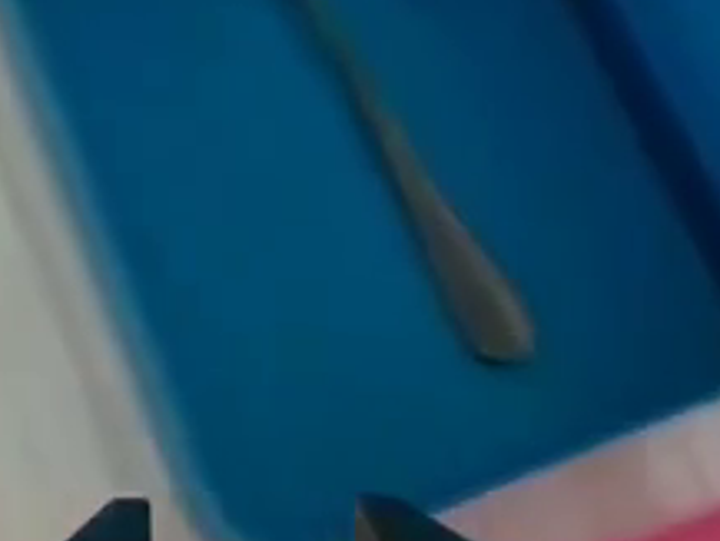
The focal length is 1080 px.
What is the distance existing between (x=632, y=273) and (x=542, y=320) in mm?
32

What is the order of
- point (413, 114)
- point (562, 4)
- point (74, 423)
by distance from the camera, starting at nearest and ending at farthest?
point (74, 423) < point (413, 114) < point (562, 4)

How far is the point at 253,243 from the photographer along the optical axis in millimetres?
299

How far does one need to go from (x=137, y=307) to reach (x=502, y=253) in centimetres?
11.1

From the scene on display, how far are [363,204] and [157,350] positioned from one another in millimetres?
85

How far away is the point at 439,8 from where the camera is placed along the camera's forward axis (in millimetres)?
344

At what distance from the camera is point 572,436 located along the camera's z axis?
30.1 centimetres

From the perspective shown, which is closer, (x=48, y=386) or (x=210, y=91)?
(x=48, y=386)

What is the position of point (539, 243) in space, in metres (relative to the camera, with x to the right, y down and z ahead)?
(0.049, -0.007, 0.321)

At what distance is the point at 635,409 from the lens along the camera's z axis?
0.309m

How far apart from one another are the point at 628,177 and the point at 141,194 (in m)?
0.144

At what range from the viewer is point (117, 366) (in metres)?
0.275

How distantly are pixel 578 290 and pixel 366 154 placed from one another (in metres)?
0.071

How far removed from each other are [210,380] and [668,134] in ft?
0.500

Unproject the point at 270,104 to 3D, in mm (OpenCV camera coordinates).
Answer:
(-27, -48, 316)

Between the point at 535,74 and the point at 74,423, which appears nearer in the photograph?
the point at 74,423

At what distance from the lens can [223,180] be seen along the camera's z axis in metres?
0.303

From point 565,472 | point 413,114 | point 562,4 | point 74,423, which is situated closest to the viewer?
point 74,423

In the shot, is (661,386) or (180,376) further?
(661,386)

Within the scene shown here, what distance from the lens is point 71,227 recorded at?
0.286 metres

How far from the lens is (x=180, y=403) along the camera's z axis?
0.275m

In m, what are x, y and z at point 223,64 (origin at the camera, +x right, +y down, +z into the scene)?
(-0.041, -0.060, 0.318)

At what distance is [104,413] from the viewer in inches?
10.59
